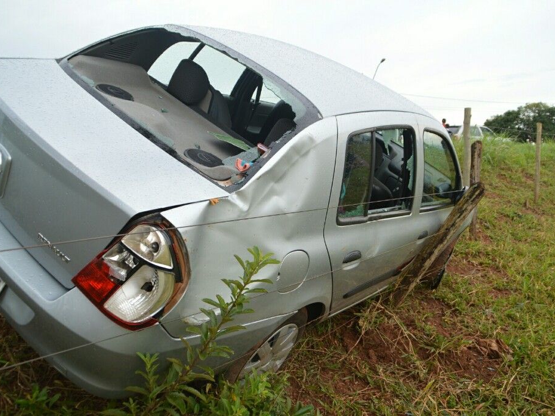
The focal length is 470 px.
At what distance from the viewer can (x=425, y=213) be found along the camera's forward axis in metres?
3.30

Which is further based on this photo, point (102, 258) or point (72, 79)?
point (72, 79)

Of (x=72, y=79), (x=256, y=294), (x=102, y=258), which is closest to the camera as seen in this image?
(x=102, y=258)

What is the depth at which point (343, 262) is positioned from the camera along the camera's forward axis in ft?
7.88

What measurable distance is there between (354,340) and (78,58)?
242 cm

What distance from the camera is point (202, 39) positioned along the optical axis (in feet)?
8.66

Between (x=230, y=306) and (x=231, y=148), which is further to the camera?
(x=231, y=148)

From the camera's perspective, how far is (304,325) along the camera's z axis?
7.93 feet

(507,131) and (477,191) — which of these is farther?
(507,131)

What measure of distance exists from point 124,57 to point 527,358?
11.0 ft

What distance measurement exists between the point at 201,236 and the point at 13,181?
2.54 feet

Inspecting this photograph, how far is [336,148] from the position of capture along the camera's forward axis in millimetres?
2209

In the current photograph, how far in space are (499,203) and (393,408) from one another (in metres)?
6.19

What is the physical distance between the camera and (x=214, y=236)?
1676mm

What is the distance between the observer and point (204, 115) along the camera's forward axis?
9.85 feet

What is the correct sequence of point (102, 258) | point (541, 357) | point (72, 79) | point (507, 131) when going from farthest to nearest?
point (507, 131)
point (541, 357)
point (72, 79)
point (102, 258)

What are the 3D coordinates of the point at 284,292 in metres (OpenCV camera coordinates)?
(0.03, 0.37, 2.06)

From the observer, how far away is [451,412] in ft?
8.79

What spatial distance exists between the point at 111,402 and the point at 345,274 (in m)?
1.25

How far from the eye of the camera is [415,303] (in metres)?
3.86

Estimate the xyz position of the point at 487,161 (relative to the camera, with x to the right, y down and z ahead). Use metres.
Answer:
(4.63, -1.02, 10.47)

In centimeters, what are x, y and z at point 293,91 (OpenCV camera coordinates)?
(8, -58, 236)

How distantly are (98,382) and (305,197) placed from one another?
3.48ft
